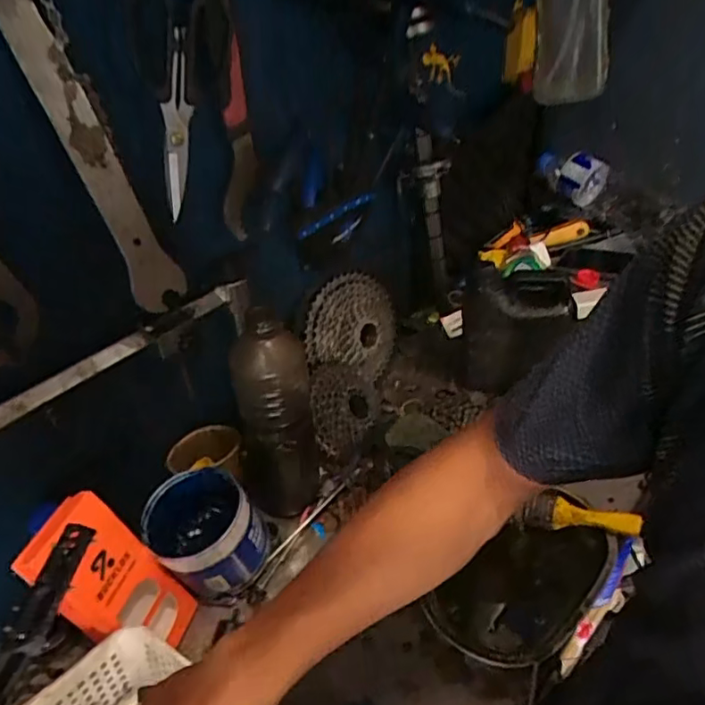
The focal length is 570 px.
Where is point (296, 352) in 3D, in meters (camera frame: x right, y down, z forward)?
(-0.054, 0.000, 0.556)

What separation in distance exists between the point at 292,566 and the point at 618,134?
834 millimetres

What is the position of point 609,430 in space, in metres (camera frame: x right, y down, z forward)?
(0.149, 0.045, 0.334)

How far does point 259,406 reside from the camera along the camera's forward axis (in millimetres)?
554

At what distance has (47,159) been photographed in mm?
438

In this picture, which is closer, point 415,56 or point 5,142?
point 5,142

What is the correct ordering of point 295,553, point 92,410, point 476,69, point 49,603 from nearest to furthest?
point 49,603 < point 92,410 < point 295,553 < point 476,69

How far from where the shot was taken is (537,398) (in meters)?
0.362

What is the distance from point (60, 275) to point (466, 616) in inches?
19.01

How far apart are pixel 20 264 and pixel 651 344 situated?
456 millimetres

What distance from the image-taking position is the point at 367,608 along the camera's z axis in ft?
1.291

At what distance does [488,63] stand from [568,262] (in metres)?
0.331

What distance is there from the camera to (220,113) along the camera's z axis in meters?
0.522

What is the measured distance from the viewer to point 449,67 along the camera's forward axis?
798 mm

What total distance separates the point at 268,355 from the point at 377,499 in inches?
7.22

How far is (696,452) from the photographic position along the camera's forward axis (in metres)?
0.259

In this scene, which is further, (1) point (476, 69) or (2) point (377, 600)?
(1) point (476, 69)

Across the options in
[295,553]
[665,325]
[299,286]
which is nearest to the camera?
[665,325]

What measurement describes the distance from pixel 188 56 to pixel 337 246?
303 mm

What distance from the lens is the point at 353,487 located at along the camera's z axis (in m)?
0.682

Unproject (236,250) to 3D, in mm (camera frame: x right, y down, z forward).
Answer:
(-126, -111, 626)

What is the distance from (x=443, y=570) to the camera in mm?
421
